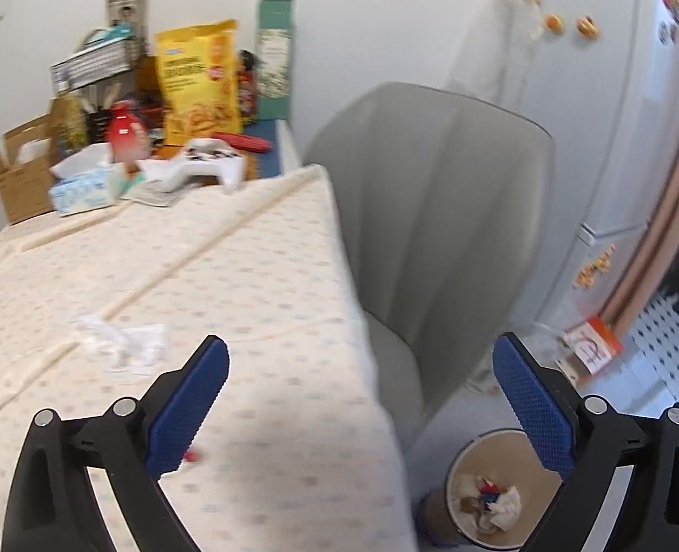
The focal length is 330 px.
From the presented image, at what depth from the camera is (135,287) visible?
0.332 m

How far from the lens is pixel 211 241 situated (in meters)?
0.403

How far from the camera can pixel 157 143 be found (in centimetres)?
71.4

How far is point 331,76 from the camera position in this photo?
85.6 cm

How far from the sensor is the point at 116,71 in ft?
1.944

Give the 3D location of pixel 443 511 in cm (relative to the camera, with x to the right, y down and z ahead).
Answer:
(17.8, 43.2, 47.1)

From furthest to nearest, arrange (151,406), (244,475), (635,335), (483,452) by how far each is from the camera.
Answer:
(635,335) → (483,452) → (244,475) → (151,406)

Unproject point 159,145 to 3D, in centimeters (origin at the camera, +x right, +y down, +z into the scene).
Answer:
(-46.0, -31.4, 70.6)

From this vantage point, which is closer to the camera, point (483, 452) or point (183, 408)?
point (183, 408)

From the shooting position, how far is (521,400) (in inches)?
3.36

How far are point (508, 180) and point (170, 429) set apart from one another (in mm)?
479

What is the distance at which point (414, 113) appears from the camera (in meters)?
0.546

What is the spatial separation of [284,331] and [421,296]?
0.351 meters

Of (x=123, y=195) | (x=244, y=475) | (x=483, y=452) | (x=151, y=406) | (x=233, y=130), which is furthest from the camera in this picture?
(x=233, y=130)

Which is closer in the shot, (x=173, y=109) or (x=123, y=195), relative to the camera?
(x=123, y=195)

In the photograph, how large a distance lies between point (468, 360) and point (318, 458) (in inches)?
12.84

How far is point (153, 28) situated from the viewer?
634 mm

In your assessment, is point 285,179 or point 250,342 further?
point 285,179

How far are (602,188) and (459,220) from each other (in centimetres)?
54.7

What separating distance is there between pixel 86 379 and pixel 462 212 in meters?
0.549

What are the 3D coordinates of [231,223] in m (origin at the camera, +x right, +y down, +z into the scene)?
(-0.144, -0.067, 0.423)

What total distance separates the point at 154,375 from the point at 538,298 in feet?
3.655

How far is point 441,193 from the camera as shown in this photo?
1.744 ft
